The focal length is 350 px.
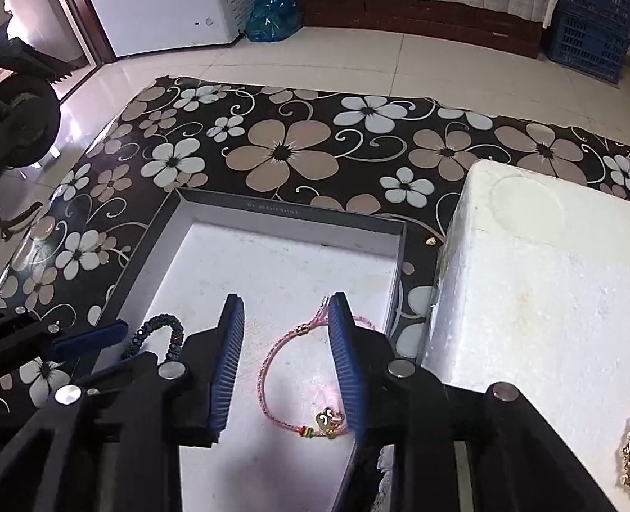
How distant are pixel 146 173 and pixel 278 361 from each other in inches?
9.12

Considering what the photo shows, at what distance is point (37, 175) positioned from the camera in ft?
3.548

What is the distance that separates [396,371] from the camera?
83mm

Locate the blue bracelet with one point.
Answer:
(161, 328)

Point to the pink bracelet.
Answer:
[287,353]

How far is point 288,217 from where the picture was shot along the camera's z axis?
0.229m

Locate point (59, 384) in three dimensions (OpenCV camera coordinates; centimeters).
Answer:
(-19.6, 10.8, 20.4)

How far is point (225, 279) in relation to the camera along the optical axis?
238 millimetres

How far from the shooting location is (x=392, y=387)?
0.080 metres

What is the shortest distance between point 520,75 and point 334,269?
4.447 feet

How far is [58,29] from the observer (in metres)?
1.320

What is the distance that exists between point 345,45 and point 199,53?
0.697 m

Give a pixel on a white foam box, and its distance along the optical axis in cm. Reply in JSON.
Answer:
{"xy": [568, 291], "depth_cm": 11.2}

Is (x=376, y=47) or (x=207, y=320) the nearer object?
(x=207, y=320)

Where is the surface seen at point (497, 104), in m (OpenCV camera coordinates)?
(0.630, -0.486, 0.972)

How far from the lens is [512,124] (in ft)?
0.981

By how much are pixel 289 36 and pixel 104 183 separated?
137.5cm

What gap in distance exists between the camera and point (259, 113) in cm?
34.0

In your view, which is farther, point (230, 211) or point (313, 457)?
point (230, 211)

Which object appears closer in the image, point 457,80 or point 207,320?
point 207,320
